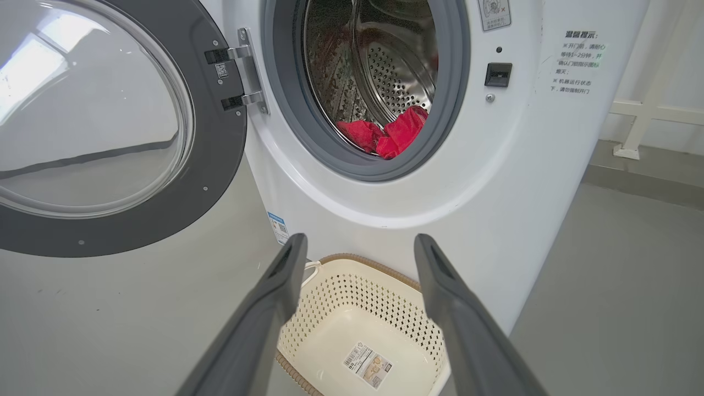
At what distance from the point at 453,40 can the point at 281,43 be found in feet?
0.978

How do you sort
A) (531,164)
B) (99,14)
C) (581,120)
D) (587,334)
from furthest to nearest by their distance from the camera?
(587,334) > (99,14) > (531,164) > (581,120)

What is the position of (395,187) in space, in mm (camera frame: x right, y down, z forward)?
(73, -17, 429)

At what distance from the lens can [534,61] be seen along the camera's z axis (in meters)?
0.239

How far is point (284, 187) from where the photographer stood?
1.966ft

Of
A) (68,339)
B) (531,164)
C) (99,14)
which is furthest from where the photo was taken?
(68,339)

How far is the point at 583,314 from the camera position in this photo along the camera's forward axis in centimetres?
52.0

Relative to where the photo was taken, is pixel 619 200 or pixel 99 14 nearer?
pixel 99 14

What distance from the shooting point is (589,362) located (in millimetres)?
447

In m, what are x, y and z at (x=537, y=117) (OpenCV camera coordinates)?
(0.179, -0.077, 0.251)

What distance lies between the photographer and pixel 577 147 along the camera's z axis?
0.242 meters

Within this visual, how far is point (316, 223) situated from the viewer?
0.589m

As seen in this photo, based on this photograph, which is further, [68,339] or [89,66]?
[68,339]

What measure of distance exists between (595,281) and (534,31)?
2.040 feet

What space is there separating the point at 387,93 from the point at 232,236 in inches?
25.22

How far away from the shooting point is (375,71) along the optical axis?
26.72 inches

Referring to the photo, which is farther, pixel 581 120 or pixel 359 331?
pixel 359 331

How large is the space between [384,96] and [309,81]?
240 millimetres

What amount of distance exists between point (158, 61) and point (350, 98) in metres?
0.413

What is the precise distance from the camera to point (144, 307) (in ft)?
2.161

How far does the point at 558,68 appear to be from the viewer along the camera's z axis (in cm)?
22.3

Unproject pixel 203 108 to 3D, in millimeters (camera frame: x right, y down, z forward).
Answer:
(-248, -153, 448)

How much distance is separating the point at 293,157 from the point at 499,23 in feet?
1.346
